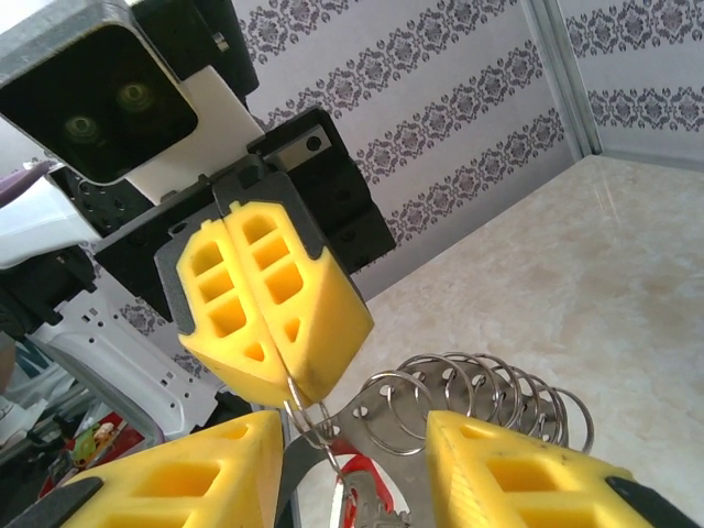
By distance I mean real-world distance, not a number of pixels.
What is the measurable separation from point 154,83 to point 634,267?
1.933 ft

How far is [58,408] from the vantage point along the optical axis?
119.7cm

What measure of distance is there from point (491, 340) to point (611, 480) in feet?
1.76

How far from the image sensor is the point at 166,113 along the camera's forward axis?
5.18 inches

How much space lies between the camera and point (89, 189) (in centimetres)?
26.6

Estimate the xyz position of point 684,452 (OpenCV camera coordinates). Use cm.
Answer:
(27.6, 15.3, 35.5)

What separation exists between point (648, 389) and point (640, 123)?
511 mm

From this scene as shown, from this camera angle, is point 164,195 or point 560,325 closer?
point 164,195

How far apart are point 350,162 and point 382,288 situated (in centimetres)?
70.4

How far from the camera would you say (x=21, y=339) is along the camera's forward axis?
41.7 centimetres

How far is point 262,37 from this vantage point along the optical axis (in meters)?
0.67

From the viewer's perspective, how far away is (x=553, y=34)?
0.75 meters

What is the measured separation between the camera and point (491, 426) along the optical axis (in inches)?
3.21

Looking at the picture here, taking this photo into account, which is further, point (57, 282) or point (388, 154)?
point (388, 154)

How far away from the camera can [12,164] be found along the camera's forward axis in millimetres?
651

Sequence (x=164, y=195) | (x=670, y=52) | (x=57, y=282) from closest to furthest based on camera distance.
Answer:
(x=164, y=195), (x=57, y=282), (x=670, y=52)

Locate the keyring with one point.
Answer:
(484, 385)

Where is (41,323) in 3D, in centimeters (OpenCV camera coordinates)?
(-29.8, 5.3, 41.0)
